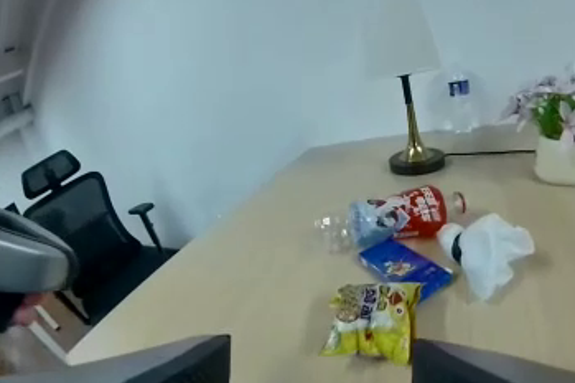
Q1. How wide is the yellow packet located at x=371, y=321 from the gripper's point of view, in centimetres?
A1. 6.5 cm

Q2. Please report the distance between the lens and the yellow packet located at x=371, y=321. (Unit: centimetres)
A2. 19.2 cm

